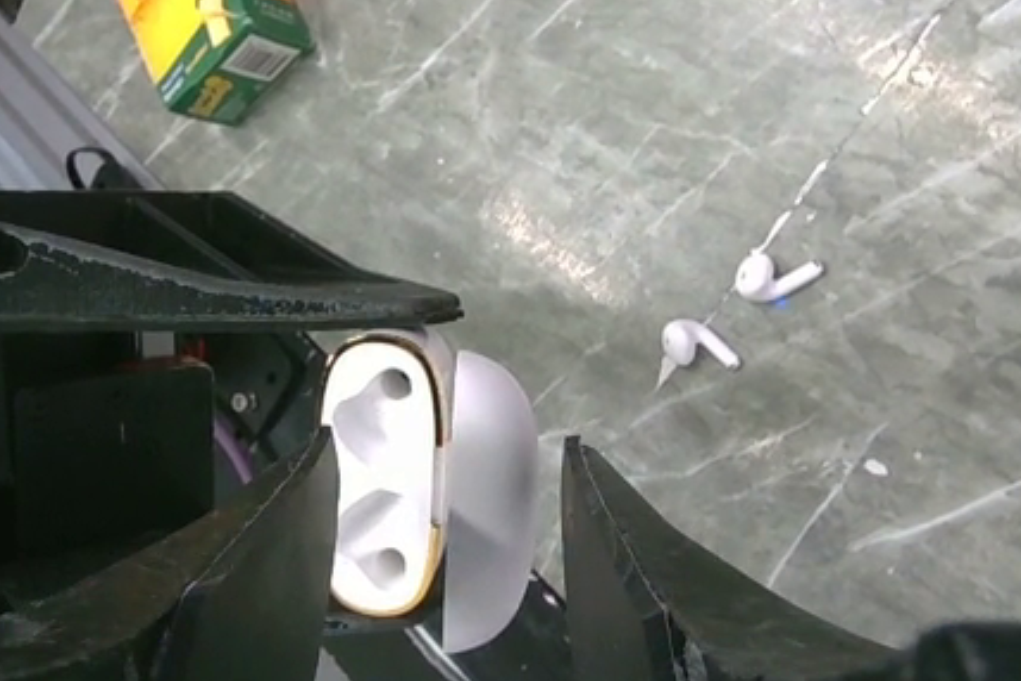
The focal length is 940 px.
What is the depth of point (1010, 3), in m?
0.319
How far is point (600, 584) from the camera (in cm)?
9.7
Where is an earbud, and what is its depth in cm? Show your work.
Location: (755, 275)
Edges: (736, 277), (819, 277)
Span in pixels = 819 − 736 = 83 px
Physical span ≈ 3.1 cm
Distance = focal length × physical span ÷ span in pixels = 940 × 3.1 ÷ 83 = 35.1 cm
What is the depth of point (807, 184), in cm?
35.6
